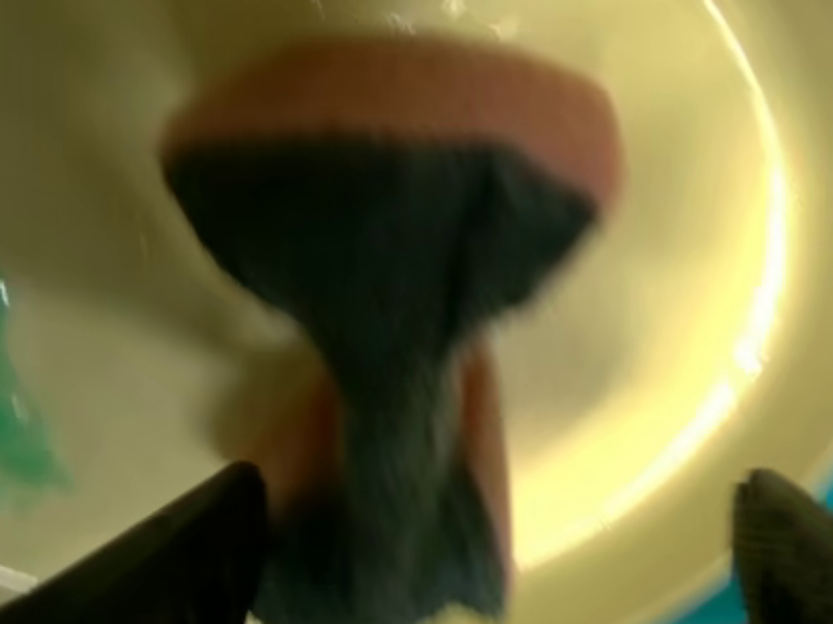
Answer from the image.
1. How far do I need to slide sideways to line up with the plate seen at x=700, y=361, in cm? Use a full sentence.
Compared with the fingertips, the plate seen at x=700, y=361 sits off to the side by 4.0 cm to the right.
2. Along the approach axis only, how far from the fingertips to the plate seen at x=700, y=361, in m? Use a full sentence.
The gripper's remaining advance to be level with the plate seen at x=700, y=361 is 0.038 m.
